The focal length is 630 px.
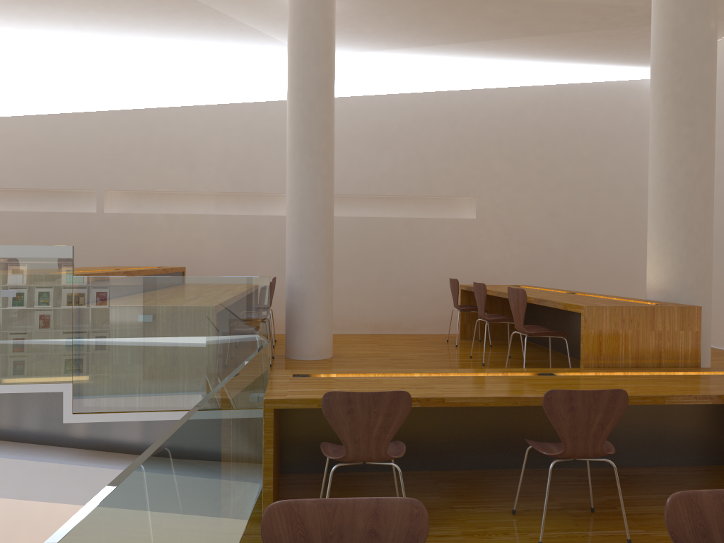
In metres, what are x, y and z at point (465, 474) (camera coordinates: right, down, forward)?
(0.61, 1.19, 3.69)

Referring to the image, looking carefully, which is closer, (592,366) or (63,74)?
(592,366)

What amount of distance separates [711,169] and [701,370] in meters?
1.49

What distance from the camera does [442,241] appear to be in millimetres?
7472

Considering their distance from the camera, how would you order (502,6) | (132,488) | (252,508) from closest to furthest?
(132,488) → (252,508) → (502,6)

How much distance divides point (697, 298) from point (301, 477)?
9.70 feet

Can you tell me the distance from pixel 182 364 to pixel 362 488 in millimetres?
1236

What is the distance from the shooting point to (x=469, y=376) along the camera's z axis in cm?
352

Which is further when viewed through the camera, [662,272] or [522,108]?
[522,108]

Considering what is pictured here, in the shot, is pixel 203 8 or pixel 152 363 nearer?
pixel 152 363

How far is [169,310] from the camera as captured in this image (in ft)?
11.7

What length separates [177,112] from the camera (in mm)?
7178

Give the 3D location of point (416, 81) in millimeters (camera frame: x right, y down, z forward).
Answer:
(658, -2280, 7530)

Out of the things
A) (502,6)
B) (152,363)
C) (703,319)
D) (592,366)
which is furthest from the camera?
(502,6)

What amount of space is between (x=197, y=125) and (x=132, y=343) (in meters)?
4.24

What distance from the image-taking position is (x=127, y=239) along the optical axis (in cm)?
716

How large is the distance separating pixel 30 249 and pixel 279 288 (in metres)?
3.97

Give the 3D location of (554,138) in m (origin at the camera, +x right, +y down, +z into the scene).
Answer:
(2.32, -1.60, 7.56)

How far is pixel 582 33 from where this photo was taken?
6357 mm

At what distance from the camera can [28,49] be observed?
7.14m

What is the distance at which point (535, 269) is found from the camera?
24.9ft

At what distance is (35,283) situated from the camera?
3.46 meters

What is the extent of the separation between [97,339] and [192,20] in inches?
162
